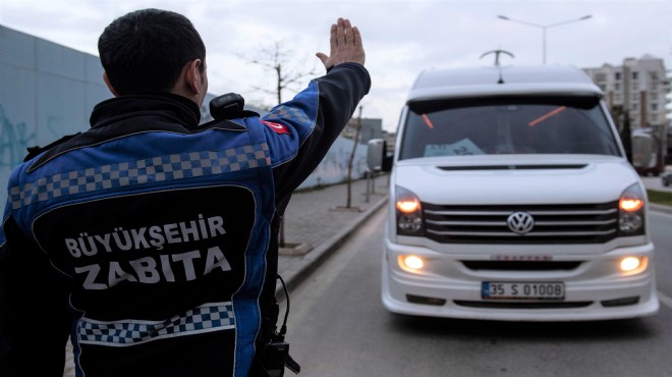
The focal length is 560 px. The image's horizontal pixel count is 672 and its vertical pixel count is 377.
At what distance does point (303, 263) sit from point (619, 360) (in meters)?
4.24

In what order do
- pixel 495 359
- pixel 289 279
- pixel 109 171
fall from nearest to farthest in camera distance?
pixel 109 171 < pixel 495 359 < pixel 289 279

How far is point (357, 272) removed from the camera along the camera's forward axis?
25.0 feet

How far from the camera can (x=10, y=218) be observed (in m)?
1.28

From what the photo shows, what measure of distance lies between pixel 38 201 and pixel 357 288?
556cm

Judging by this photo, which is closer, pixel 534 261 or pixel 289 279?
pixel 534 261

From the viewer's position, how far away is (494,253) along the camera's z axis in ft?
13.8

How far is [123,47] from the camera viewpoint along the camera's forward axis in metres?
1.31

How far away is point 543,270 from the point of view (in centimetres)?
423

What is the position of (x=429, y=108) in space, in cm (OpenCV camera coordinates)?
(91, -78, 551)

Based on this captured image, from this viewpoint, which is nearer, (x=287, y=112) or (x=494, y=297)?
(x=287, y=112)

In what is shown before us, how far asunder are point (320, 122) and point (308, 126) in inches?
2.0

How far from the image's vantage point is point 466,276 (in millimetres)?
4258

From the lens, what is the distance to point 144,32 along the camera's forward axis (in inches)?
51.4

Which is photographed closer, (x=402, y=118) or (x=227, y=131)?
(x=227, y=131)

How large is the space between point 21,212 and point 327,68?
85 cm

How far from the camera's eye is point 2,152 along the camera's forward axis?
631 centimetres

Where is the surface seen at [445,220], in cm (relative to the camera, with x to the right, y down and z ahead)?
(84, 25, 431)

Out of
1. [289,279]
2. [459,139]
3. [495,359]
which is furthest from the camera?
[289,279]

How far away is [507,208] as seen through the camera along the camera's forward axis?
4.21m

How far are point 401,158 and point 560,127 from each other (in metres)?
1.47

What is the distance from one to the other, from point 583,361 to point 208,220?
11.7 feet

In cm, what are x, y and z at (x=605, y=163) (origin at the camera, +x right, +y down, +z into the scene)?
(224, -21, 468)
